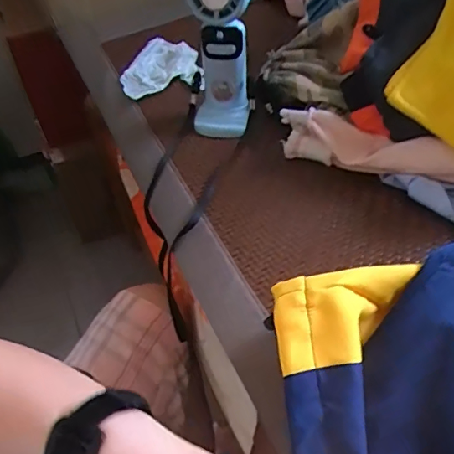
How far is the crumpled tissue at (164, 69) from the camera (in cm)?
59.9
